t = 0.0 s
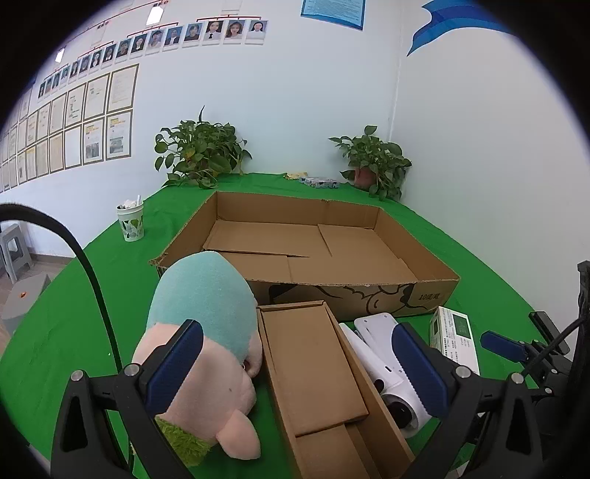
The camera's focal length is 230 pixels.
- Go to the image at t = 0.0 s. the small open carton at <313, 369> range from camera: 18 cm
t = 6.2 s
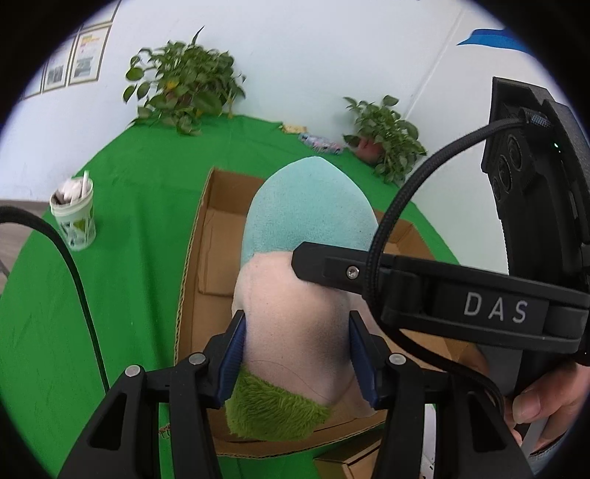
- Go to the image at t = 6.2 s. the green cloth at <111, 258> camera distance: 22 cm
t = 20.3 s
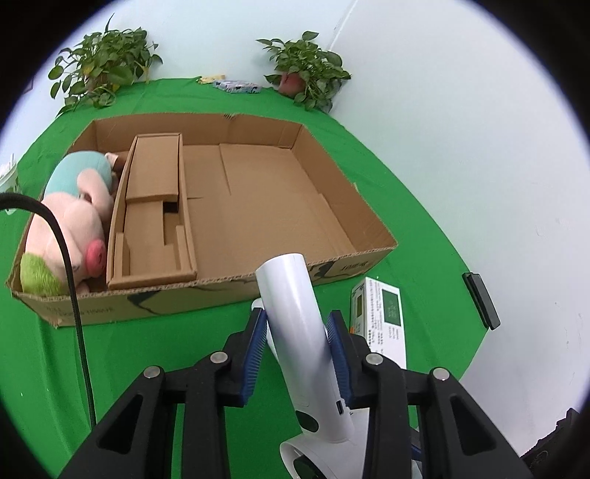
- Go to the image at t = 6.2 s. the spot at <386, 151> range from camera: 87 cm
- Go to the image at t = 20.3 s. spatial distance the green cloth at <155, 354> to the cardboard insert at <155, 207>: 16 cm
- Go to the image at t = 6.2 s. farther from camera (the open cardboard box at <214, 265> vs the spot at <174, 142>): The spot at <174, 142>
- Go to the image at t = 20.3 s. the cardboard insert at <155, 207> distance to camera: 22 cm
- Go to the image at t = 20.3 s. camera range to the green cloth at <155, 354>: 17 cm
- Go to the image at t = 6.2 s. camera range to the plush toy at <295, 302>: 11 cm
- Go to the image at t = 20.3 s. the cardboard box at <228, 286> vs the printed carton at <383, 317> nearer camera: The cardboard box
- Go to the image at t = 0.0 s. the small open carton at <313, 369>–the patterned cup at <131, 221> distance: 46 cm
